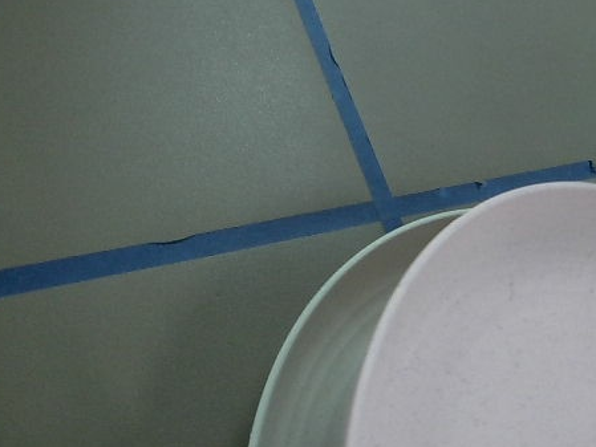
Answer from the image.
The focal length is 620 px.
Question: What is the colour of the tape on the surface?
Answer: The tape is blue.

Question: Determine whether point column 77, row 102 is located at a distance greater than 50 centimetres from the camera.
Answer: no

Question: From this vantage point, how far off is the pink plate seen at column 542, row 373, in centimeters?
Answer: 22.2 centimetres

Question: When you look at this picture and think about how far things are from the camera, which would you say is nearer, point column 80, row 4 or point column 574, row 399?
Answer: point column 574, row 399

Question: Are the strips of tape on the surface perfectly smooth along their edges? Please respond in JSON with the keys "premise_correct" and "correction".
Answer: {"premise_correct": false, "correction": "The tape is lifted or wrinkled in several places along its edges."}

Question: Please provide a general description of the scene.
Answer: Two round pieces of dishware, one pale pink and one pale green, overlap in the lower right of the view. They rest on a plain, dull grey surface marked with crossing strips of blue tape.

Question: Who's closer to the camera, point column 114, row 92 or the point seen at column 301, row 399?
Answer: the point seen at column 301, row 399

